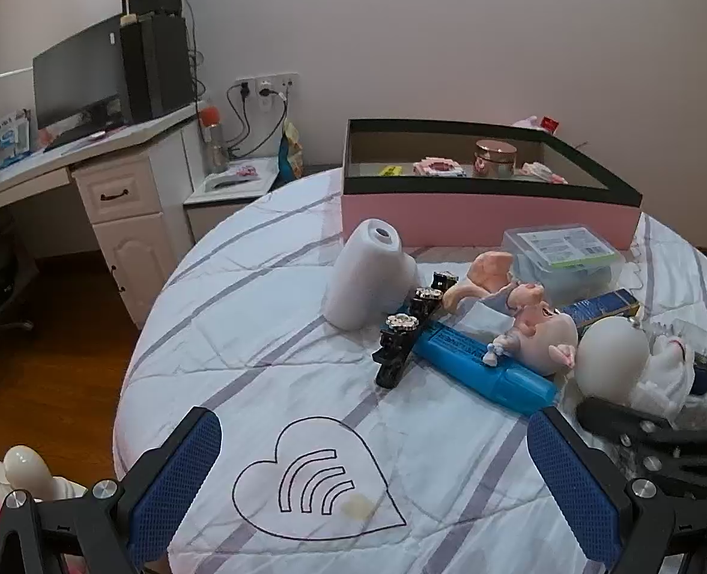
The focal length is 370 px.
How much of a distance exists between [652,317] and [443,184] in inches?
7.44

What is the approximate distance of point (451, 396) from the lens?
0.556 feet

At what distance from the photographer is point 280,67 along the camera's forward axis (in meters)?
1.190

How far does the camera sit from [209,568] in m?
0.105

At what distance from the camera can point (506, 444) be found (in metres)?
0.145

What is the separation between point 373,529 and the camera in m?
0.118

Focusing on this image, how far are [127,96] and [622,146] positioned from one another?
79.53 inches

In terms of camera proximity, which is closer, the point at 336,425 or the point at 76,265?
the point at 336,425

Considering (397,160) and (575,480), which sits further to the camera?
(397,160)

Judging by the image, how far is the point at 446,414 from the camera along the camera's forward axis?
0.529ft

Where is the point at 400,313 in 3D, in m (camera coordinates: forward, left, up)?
(0.188, -0.024, -0.014)

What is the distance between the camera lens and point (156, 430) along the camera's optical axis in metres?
0.154

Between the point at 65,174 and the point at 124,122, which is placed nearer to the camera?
the point at 65,174

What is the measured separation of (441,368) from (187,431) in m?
0.130

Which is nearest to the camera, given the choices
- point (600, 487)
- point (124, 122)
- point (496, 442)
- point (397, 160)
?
point (600, 487)

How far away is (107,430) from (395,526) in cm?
114.7

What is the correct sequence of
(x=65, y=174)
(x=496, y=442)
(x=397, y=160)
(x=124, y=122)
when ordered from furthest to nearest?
(x=124, y=122) > (x=65, y=174) > (x=397, y=160) > (x=496, y=442)

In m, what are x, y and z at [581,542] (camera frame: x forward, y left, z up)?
(0.060, -0.054, -0.061)

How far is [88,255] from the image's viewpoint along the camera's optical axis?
5.394 ft

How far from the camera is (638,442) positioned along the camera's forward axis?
0.110 m

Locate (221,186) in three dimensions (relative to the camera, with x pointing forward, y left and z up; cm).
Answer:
(116.4, 44.4, 34.0)

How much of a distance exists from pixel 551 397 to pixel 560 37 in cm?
157.9

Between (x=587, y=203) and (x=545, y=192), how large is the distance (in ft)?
0.147
